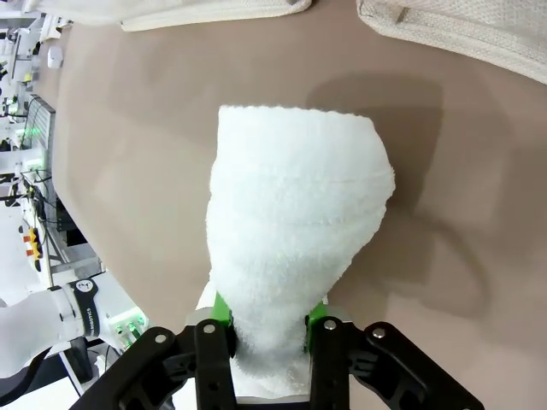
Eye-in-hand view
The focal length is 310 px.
> whats closer to the camera the point at (469,272) or the point at (117,371)
(a) the point at (469,272)
(b) the point at (117,371)
(b)
> Work out whether the point at (476,270) or the point at (62,130) is the more distant one.
(a) the point at (476,270)
(b) the point at (62,130)
(b)
> Taking 6 centimetres as the threshold, is the point at (418,125) beyond it from the camera?
(a) No
(b) Yes
(b)
> Tell me how far into the scene the point at (442,260) sits, measured from the camera.
(a) 14 centimetres
(b) 38 centimetres
(c) 23 centimetres
(a)
> Checking: how far is the point at (117,371) from the point at (476,270)?
(a) 16 centimetres
(b) 10 centimetres
(c) 25 centimetres
(a)
> Camera-to-point at (457,353) range?
(a) 52 centimetres
(b) 104 centimetres
(c) 13 centimetres
(d) 26 centimetres
(c)
> Judging from the image, how far is the point at (457,353) from the point at (62,130)?
(a) 105 centimetres
(b) 40 centimetres
(c) 25 centimetres
(d) 65 centimetres
(d)
